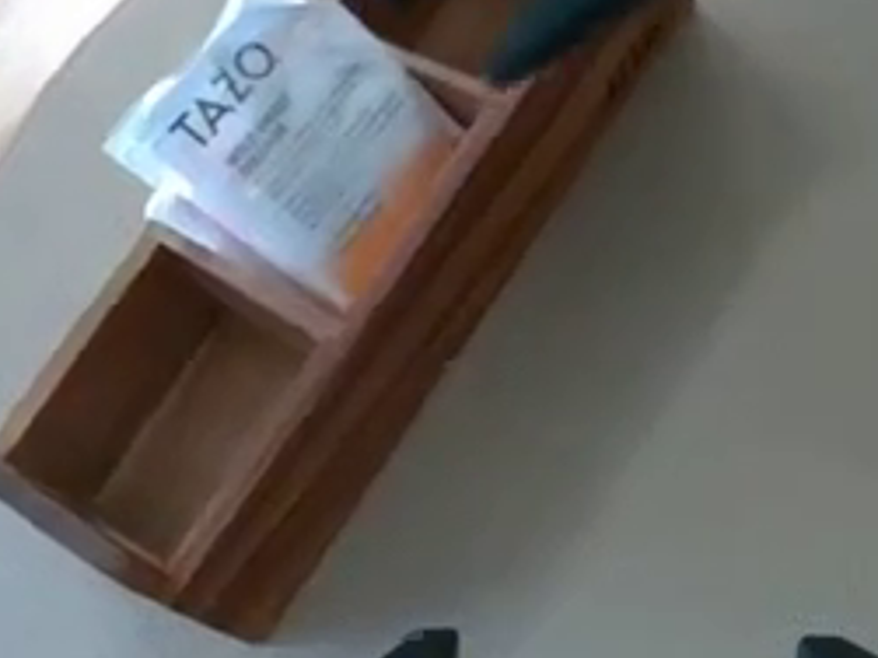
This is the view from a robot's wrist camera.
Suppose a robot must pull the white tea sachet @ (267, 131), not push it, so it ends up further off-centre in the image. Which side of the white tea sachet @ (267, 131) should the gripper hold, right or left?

left

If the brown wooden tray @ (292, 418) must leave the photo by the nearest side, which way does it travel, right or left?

left

